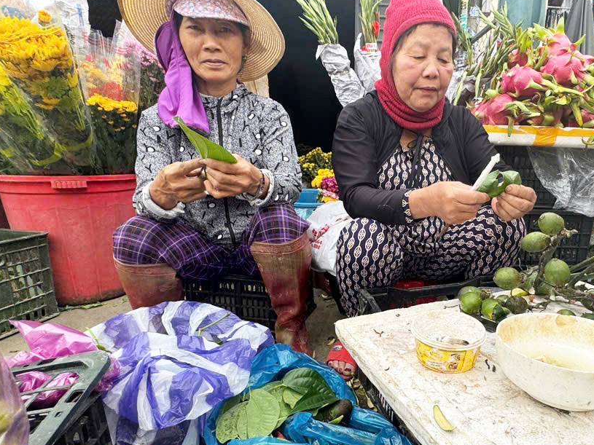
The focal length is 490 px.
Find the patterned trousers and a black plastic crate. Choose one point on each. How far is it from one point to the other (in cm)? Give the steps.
Patterned trousers: pixel (198, 247), depth ≈ 132.9 cm
Black plastic crate: pixel (239, 298), depth ≈ 146.0 cm
Difference in the image plane ≈ 16.9 cm
Depth difference = 146.0 - 132.9 = 13.1 cm
Total distance = sqrt(difference in the image plane^2 + depth difference^2) = sqrt(16.9^2 + 13.1^2) = 21.4 cm
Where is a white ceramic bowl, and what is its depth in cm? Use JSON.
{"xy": [571, 360], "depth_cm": 73.7}
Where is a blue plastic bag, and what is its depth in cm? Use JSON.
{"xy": [326, 440], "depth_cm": 89.9}
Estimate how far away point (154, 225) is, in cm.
128.4
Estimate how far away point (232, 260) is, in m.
1.41
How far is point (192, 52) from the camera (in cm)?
125.6
